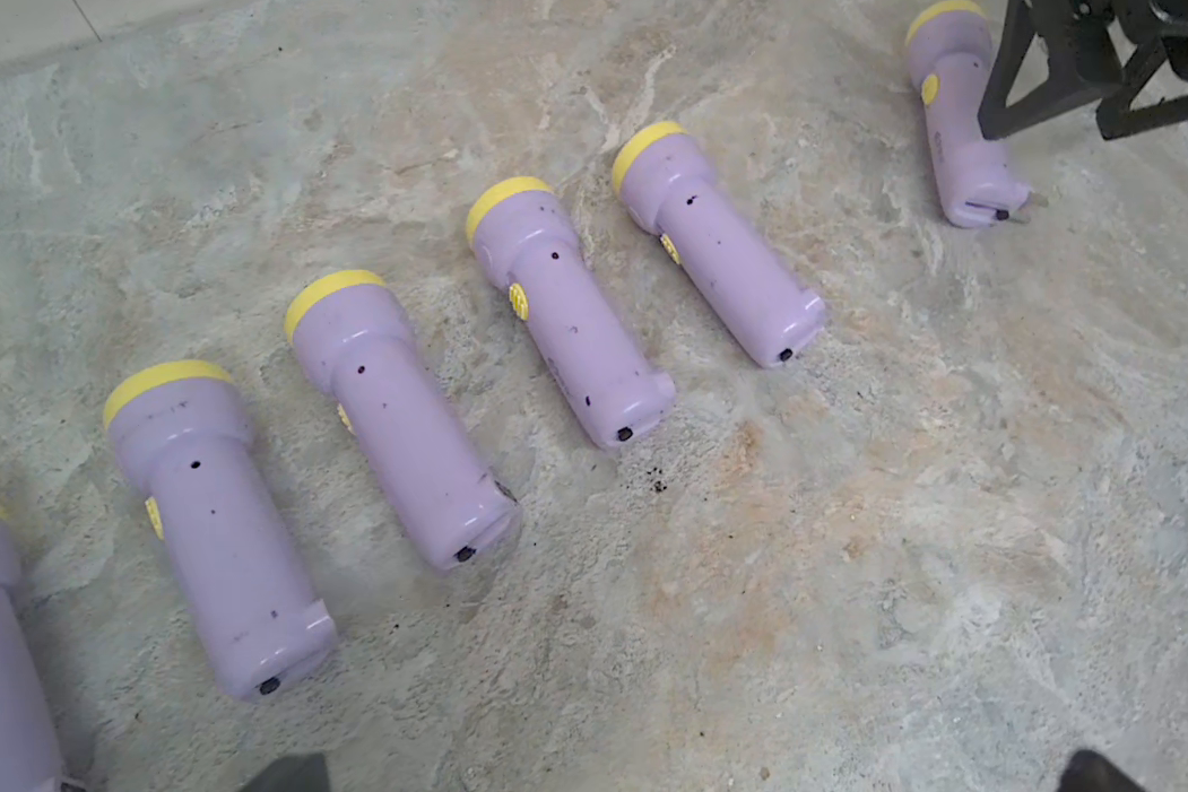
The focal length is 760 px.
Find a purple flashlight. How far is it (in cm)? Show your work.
Pixel: (174, 416)
Edges: (150, 367), (292, 680)
Apparent size = sqrt((292 - 150)^2 + (680 - 367)^2) = 344 px
Physical size ≈ 12.2 cm
Depth = focal length * physical size / apparent size = 760 * 12.2 / 344 = 27.0 cm
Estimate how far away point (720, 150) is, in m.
0.411
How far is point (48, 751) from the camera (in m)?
0.241
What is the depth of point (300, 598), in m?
0.263
